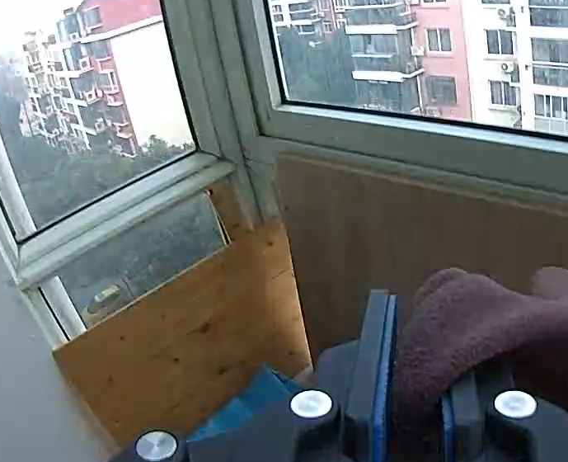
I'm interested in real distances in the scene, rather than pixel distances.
The segment joining point column 330, row 449 and point column 345, row 403 has a length of 0.9 centimeters.
The actual distance between point column 296, row 443 and point column 378, row 396 is close to 1.8 centimeters.
Relative to the camera, point column 378, row 396 sits at a depth of 8.1 centimeters.
In camera coordinates, point column 296, row 443 has a depth of 7.0 centimeters.
